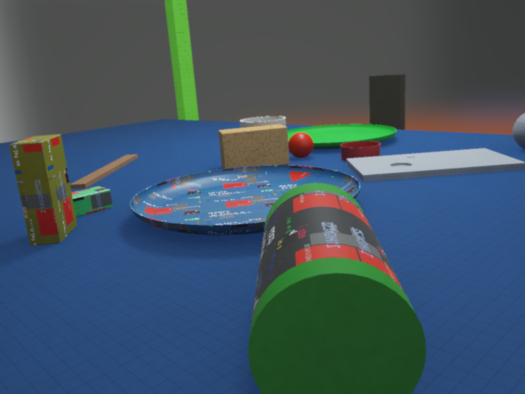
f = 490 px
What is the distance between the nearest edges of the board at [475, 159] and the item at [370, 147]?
0.8 cm
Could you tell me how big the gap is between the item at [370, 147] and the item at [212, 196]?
12.9 cm
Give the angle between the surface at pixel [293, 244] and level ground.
23 deg
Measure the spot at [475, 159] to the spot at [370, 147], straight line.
13.9 cm
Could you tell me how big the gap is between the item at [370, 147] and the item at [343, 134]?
3.2 cm
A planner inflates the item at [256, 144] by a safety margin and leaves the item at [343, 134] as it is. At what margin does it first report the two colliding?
5.7 cm
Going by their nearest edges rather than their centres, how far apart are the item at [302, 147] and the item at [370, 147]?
4.5 cm
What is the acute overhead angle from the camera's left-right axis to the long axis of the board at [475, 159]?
1 deg
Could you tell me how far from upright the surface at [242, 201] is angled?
90 deg
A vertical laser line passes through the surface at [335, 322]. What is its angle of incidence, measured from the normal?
90 deg
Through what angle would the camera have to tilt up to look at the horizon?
15 deg
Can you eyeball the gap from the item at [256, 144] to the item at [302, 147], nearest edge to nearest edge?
1.0 cm
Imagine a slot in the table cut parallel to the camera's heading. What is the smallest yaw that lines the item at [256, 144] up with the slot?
79 deg
